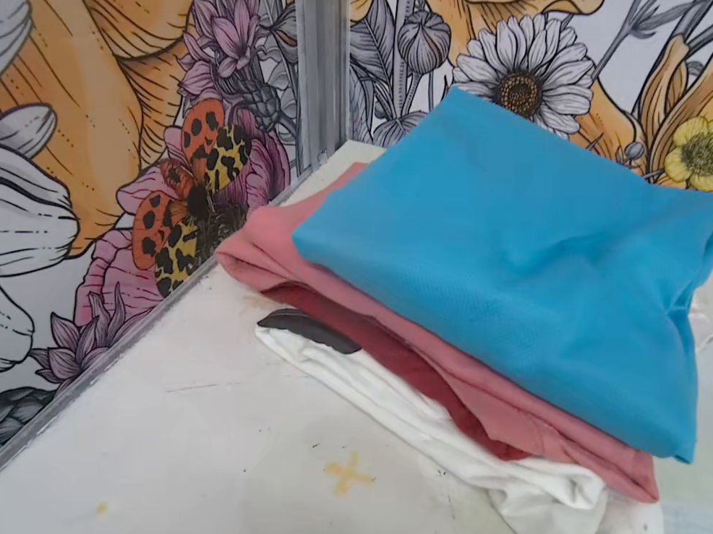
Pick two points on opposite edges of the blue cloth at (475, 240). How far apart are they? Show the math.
True size ~ 18.3 cm
Endpoints: (343, 188), (689, 325)
Size in the image = sqrt((689 - 343)**2 + (325 - 188)**2) = 372 px
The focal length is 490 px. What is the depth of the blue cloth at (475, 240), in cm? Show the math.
Distance from the camera = focal length * true size / size in the image = 490 * 18.3 / 372 = 24.1 cm
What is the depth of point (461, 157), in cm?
26.0
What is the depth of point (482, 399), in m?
0.225
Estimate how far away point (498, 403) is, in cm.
22.3
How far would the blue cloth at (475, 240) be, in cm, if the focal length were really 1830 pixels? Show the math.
Distance from the camera = focal length * true size / size in the image = 1830 * 18.3 / 372 = 90.0 cm
